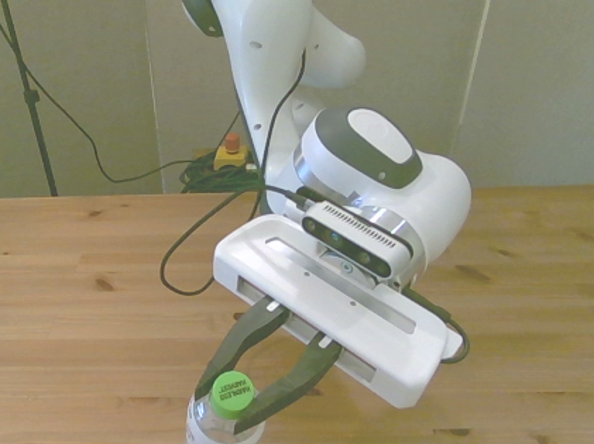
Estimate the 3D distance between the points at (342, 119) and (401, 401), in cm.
23.9
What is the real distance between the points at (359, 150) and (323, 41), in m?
0.201
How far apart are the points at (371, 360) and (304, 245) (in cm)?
11.8
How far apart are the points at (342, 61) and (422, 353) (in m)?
0.370
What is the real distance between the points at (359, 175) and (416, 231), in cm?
7.0
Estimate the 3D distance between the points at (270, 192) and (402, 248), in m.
0.163
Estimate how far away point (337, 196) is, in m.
0.521
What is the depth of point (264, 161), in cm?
59.8
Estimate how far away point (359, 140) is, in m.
0.475
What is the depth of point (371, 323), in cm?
42.0
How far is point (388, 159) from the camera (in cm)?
47.3
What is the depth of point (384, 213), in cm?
47.5
